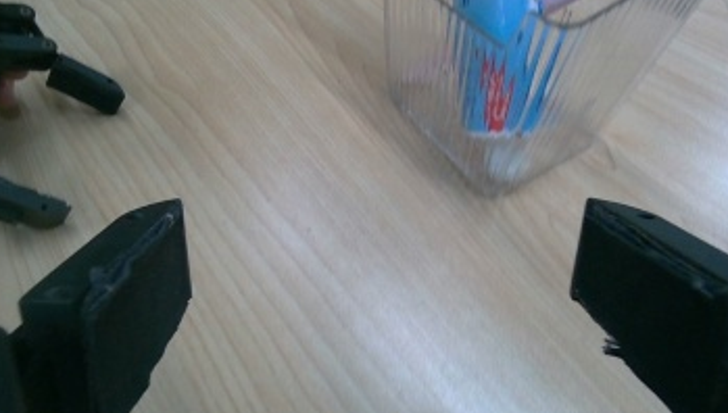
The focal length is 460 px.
How much distance separates the camera from the point located at x=545, y=69? Give it in cm.

15.8

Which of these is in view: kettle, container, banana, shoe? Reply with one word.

Container

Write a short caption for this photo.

Gripper jaws near a clear container

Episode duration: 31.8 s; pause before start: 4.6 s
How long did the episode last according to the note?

The episode lasted 31.8 s.

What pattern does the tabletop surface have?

Light wood grain

